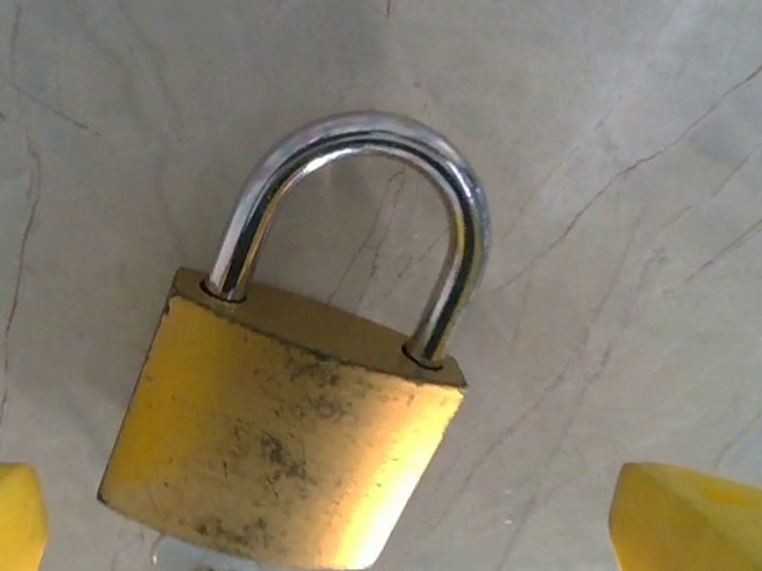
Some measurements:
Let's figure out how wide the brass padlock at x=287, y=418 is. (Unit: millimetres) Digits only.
46

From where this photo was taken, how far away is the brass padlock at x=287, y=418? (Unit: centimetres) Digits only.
9.2

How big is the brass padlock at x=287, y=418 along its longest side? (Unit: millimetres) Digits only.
70

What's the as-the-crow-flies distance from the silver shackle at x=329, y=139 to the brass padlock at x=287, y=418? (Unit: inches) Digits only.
1.6

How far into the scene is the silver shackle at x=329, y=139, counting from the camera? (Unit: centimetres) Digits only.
9.2

